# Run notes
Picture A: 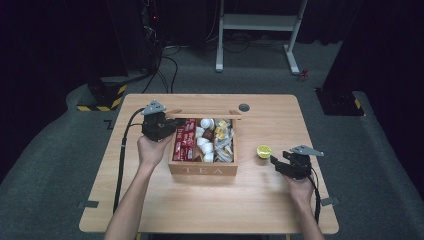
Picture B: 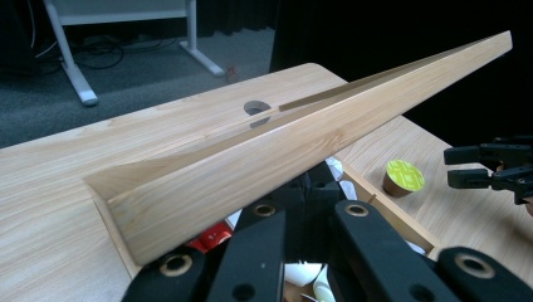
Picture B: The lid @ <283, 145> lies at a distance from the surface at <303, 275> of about 198 millimeters.
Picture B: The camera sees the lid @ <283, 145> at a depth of 72 millimeters.
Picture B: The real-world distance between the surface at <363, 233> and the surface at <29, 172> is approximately 384 millimeters.
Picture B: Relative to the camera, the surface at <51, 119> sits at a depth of 1280 millimeters.
